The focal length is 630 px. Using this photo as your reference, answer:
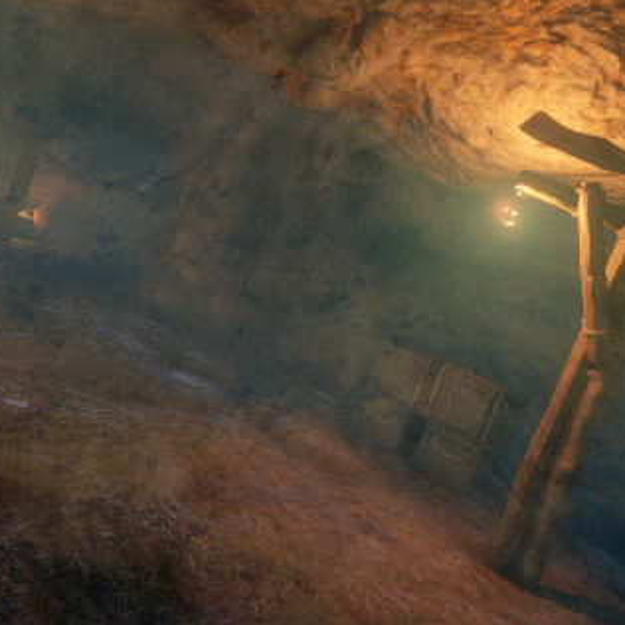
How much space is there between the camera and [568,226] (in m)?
12.9

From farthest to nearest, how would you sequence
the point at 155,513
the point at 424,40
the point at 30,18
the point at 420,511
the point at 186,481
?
the point at 30,18, the point at 420,511, the point at 424,40, the point at 186,481, the point at 155,513

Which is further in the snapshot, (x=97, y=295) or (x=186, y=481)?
(x=97, y=295)

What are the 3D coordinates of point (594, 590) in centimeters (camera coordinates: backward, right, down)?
(-838, 326, 326)

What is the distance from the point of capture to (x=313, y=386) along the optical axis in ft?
46.1

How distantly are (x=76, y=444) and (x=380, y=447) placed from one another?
6.41 meters

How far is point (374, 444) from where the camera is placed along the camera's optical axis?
1124cm

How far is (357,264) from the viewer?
15.8 meters

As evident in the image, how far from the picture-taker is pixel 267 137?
14.2 metres

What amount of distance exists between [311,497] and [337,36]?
5147mm

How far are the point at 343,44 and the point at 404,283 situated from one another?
9.05m

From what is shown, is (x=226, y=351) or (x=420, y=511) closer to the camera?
(x=420, y=511)

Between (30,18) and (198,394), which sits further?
(30,18)

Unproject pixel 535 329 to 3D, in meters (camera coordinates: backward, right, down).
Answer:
(-13.99, 4.49, 0.28)

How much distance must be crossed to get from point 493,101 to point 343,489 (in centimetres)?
482

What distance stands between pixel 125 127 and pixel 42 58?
5.61 metres

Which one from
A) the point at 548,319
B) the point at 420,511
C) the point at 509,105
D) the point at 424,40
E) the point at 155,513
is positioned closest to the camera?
the point at 155,513

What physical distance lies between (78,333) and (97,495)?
511 cm

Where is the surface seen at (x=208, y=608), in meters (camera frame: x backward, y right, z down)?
(-4.34, -0.72, 1.97)

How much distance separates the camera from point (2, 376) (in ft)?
21.8

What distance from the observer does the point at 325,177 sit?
14158 mm

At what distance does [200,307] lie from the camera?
1466cm

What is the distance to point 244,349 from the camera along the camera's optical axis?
14.6m
